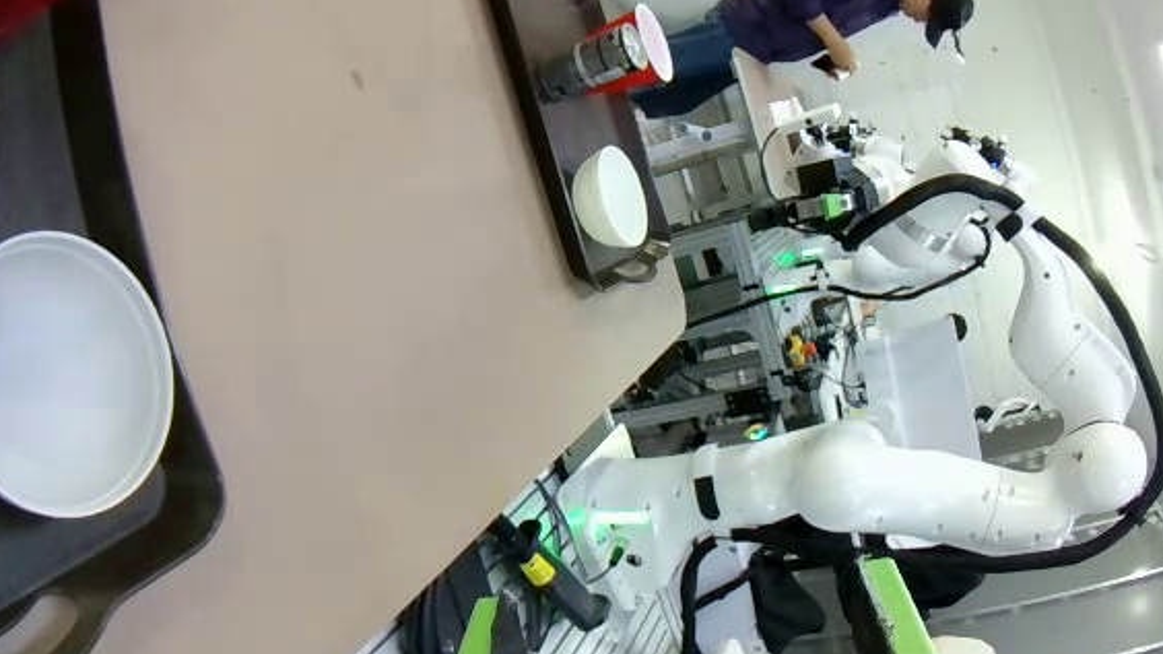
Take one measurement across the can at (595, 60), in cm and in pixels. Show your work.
True span ~ 12.9 cm
Opposite edges: (539, 85), (641, 41)
Span in pixels = sqrt((641 - 539)**2 + (85 - 41)**2) = 111 px
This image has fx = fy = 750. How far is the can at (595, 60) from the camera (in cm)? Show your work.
Depth = focal length * true span / span in pixels = 750 * 12.9 / 111 = 87.2 cm
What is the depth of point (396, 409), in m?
0.59
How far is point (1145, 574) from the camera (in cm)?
313.5
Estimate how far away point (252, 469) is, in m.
0.42
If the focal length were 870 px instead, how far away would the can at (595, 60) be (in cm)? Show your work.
Depth = focal length * true span / span in pixels = 870 * 12.9 / 111 = 101.1 cm
